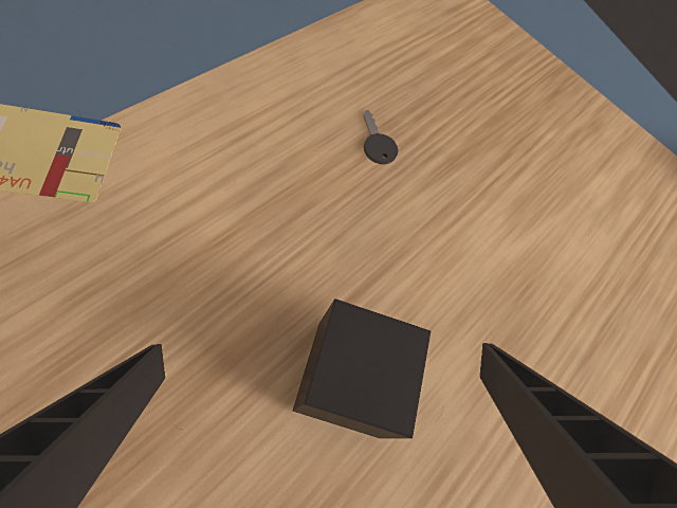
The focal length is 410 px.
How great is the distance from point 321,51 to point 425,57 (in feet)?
0.274

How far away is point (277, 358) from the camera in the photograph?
20.4 cm

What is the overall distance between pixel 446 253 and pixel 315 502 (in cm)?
15.0

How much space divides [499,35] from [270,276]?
11.62 inches

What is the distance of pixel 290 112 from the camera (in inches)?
10.60

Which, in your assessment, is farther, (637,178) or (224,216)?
(637,178)

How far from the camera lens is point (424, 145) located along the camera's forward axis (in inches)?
11.08

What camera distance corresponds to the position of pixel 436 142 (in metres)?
0.285

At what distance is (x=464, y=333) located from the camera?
230 mm

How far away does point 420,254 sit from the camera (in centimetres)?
24.5

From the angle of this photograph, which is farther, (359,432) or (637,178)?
(637,178)

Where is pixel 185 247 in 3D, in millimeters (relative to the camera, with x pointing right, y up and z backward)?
(-81, 4, -218)

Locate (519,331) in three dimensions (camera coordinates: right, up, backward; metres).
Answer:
(0.105, -0.045, -0.238)

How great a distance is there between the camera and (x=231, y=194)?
23.6cm

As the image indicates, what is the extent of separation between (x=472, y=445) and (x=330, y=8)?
318 mm

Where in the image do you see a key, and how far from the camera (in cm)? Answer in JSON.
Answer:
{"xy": [378, 143], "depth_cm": 27.0}

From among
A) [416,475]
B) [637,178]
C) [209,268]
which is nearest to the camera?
[416,475]

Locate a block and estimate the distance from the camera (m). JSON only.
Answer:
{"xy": [364, 373], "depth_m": 0.165}

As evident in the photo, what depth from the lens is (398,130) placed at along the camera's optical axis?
0.925 ft

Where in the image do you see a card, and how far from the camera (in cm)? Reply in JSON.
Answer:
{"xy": [54, 153], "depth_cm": 22.3}
